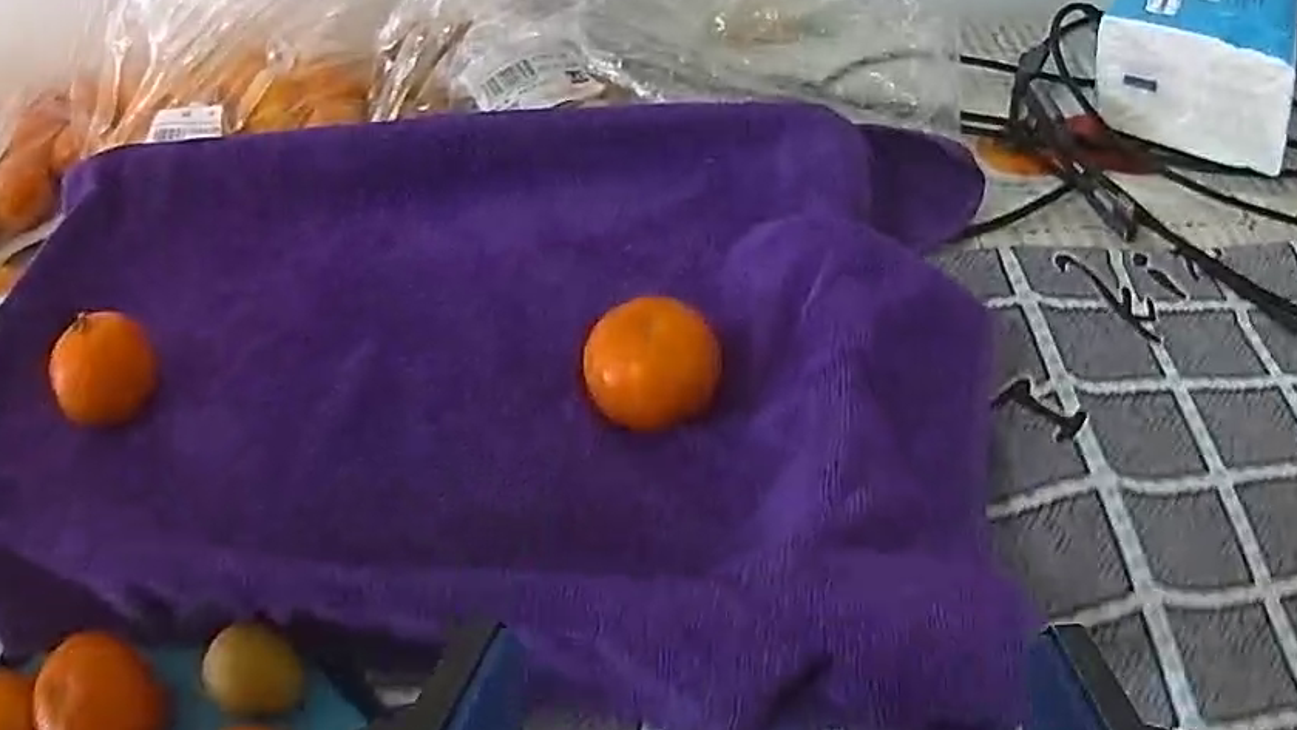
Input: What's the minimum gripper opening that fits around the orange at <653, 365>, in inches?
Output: 1.6 in
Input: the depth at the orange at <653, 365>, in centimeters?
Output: 26.2 cm
